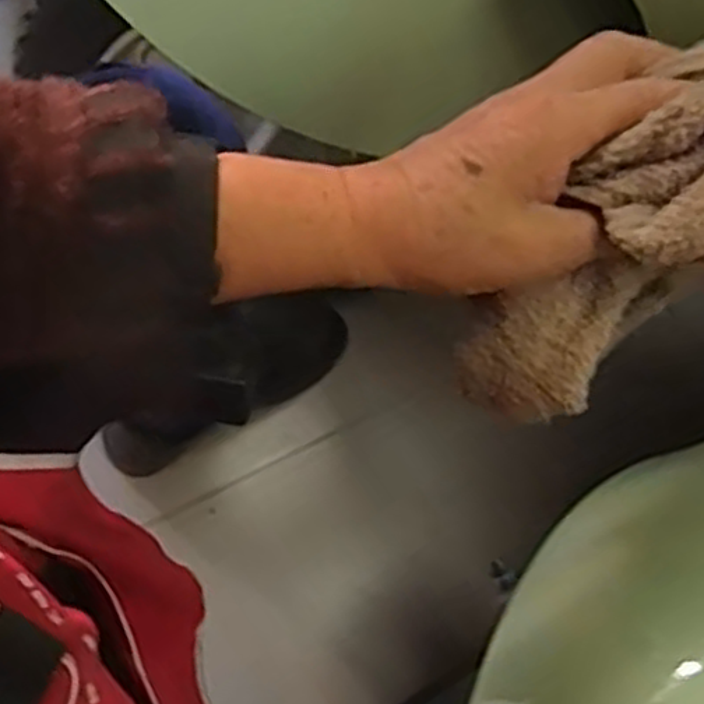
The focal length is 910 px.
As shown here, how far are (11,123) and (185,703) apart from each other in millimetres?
389

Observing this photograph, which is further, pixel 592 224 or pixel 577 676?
pixel 577 676

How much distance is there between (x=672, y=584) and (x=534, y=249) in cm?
19.0

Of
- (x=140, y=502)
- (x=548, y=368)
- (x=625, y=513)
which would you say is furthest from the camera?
(x=140, y=502)

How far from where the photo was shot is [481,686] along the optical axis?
464 millimetres

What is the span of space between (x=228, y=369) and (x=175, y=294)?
0.157 feet

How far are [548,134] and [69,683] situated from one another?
0.900 feet

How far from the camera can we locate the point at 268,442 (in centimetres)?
86.1

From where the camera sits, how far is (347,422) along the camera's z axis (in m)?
0.875

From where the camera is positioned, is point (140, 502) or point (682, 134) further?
point (140, 502)

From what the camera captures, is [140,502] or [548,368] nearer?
[548,368]

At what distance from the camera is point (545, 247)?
1.112 ft

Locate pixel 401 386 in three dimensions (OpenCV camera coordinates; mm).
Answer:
(45, 34, 899)

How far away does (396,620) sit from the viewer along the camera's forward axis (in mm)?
1058

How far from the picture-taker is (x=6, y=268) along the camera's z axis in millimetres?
287

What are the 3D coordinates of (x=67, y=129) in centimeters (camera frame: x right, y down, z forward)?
(-9.6, -7.5, 29.6)

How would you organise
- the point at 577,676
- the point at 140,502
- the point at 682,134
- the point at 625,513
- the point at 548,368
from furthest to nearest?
the point at 140,502, the point at 625,513, the point at 577,676, the point at 548,368, the point at 682,134

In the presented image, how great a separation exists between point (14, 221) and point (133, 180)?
0.043 metres

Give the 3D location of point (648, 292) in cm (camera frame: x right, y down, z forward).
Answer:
(12.0, -2.4, 39.9)

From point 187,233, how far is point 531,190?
125 millimetres

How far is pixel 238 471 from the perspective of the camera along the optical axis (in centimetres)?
84.4

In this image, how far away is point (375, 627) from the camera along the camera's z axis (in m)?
1.064

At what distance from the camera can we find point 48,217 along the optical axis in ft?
0.947
